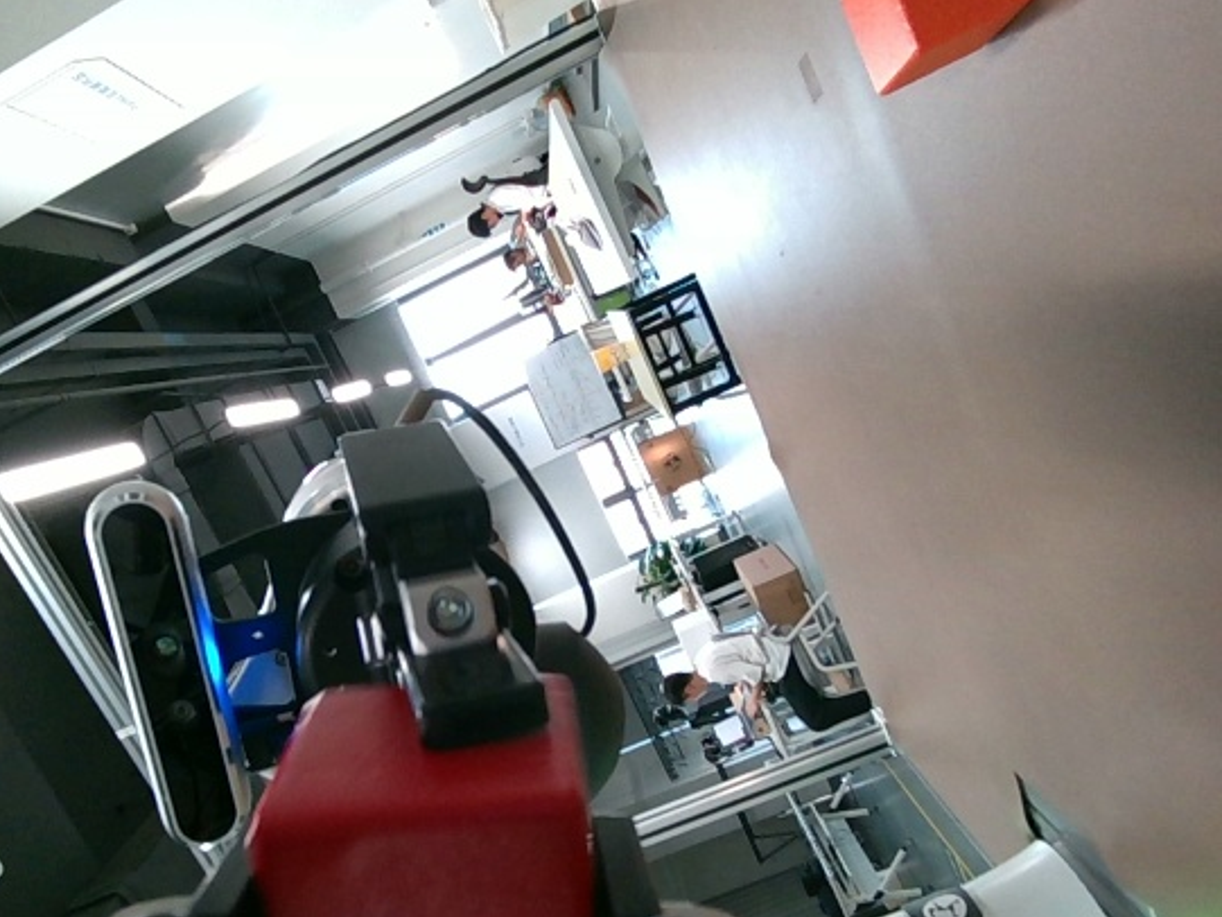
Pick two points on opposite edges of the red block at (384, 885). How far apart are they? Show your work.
True span ~ 4.8 cm
Edge pixels: (262, 891), (589, 876)
Apparent span = sqrt((589 - 262)**2 + (891 - 876)**2) = 327 px
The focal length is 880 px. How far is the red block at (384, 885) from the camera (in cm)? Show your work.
Depth = focal length * true span / apparent span = 880 * 4.8 / 327 = 12.9 cm
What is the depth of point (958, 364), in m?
0.560
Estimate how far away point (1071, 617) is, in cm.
55.9
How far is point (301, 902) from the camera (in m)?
0.128
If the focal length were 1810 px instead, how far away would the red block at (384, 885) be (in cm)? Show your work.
Depth = focal length * true span / apparent span = 1810 * 4.8 / 327 = 26.6 cm
